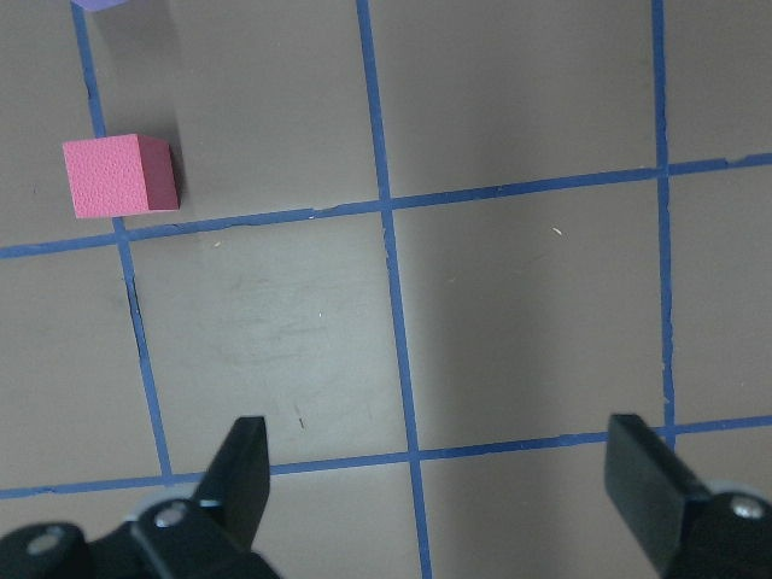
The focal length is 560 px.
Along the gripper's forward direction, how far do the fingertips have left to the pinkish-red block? 0.297 meters
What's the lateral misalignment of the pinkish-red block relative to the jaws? Left: 0.235 meters
